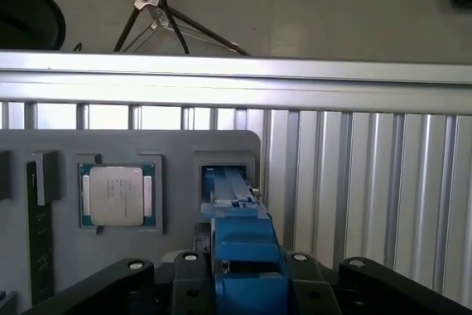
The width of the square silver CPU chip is 37 mm.
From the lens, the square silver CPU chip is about 229 mm away.
